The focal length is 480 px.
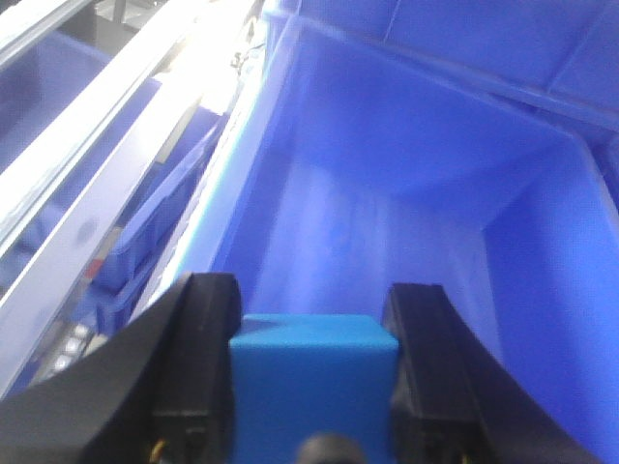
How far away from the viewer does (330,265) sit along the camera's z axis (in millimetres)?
504

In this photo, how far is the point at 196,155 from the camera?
79.5cm

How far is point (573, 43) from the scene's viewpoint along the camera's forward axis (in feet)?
1.573

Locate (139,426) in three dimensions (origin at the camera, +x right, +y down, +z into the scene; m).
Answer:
(-0.024, 0.032, 0.072)

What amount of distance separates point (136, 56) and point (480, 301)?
0.525m

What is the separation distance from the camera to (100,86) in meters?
0.580

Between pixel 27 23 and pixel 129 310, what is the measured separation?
447 mm

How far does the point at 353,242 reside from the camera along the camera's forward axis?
0.536 m

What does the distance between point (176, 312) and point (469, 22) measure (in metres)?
0.481

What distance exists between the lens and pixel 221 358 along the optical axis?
89 mm

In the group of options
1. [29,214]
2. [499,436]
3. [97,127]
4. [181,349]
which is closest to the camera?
[499,436]

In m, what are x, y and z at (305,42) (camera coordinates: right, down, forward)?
(0.006, -0.169, 0.485)

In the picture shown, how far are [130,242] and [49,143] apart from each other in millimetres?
212

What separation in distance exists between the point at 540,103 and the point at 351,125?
0.198m

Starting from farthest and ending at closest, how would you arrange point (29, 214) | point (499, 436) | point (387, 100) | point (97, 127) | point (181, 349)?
point (97, 127)
point (387, 100)
point (29, 214)
point (181, 349)
point (499, 436)

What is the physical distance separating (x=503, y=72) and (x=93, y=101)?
0.458 meters

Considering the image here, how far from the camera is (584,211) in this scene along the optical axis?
1.495ft

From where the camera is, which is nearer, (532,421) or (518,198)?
(532,421)

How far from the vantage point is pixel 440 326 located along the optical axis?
0.096 m

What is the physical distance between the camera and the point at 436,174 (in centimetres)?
57.0

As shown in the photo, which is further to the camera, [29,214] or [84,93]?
[84,93]

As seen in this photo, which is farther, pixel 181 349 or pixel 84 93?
pixel 84 93

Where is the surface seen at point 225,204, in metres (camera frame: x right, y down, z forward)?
(-0.045, -0.003, 0.295)
